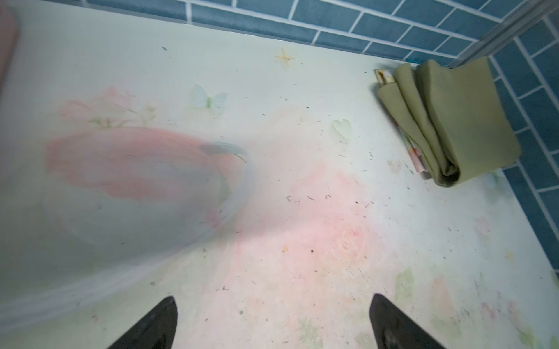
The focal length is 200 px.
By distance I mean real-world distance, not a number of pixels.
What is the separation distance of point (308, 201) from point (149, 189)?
175 mm

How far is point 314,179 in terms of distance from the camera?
0.257 metres

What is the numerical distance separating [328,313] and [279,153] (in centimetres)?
18.1

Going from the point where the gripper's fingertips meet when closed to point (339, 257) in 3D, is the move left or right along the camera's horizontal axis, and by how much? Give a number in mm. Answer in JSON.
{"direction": "right", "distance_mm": 82}

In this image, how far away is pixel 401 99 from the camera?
0.323 metres

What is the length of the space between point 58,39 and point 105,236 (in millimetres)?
201

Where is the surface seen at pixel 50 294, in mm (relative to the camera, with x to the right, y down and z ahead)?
(-170, 75, 149)

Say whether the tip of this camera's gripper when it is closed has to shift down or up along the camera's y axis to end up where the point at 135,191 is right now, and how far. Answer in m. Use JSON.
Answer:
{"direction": "up", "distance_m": 0.048}

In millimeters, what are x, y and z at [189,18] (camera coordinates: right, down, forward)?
(-119, -229, 280)

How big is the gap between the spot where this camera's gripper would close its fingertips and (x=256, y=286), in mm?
114

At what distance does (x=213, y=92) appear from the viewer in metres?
0.244

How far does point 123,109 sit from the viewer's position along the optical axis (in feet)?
0.667

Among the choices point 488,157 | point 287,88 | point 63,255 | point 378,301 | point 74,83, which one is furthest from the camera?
point 488,157

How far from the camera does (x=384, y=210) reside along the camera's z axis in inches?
11.12

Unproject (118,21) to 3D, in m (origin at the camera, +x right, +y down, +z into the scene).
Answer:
(-0.181, -0.184, 0.230)

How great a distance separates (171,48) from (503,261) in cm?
61.0

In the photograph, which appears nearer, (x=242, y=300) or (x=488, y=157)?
(x=242, y=300)

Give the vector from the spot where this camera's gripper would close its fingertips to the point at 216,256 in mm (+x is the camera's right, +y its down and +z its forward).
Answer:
(-55, 12, 100)

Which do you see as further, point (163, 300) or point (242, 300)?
point (242, 300)

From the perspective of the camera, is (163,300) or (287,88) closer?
(163,300)

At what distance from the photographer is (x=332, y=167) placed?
0.897 ft

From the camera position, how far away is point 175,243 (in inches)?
7.29

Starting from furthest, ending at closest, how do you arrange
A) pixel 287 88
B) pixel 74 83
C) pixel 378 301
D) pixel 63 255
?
pixel 287 88
pixel 74 83
pixel 63 255
pixel 378 301

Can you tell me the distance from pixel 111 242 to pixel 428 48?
669 millimetres

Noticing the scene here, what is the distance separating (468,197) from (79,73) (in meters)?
0.594

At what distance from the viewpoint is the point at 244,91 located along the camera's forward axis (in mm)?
260

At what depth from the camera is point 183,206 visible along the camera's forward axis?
0.644 feet
